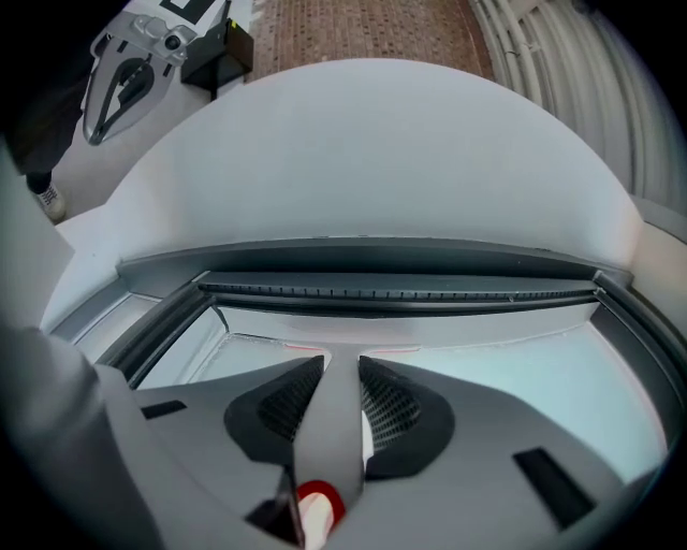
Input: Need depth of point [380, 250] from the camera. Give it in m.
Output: 0.192 meters
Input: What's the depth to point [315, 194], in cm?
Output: 20.8 centimeters
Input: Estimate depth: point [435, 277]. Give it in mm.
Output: 171 millimeters
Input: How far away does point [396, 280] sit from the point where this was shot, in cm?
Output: 17.2 centimeters
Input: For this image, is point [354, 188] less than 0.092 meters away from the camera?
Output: no
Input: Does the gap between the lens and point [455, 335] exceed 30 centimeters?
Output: no
